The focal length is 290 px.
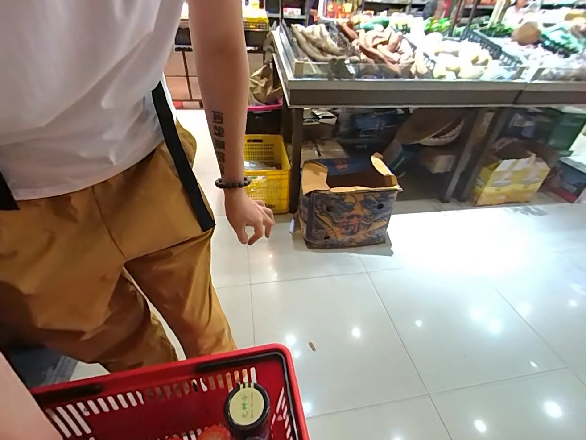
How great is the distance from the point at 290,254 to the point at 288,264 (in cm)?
7.0

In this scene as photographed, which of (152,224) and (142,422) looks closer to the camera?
(152,224)

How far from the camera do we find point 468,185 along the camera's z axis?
86.90 inches

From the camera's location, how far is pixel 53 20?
18.6 centimetres

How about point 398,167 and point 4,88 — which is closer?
point 4,88

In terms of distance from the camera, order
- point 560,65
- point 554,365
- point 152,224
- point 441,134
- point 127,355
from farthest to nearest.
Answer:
point 441,134 → point 560,65 → point 554,365 → point 127,355 → point 152,224

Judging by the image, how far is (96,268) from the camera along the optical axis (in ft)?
1.48

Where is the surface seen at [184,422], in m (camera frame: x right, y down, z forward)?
(-0.222, 0.417, 0.585)

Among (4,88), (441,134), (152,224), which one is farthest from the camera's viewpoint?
(441,134)

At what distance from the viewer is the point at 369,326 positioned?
4.238 feet

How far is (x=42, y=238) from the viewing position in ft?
1.37

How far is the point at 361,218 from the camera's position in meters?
1.57

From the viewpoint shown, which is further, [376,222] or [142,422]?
[376,222]

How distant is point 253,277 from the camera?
1647mm

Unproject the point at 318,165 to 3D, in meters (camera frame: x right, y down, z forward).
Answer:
(0.151, -0.323, 1.713)

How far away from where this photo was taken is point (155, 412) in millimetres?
575

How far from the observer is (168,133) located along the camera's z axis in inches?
19.37

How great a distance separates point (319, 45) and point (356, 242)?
111.2 centimetres

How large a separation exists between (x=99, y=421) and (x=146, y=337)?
0.651ft

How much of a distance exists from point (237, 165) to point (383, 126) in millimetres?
2061

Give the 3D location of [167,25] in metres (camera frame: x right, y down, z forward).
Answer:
(-0.129, -0.200, 0.299)

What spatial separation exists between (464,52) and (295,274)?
1.57m

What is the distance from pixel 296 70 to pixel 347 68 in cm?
25.7
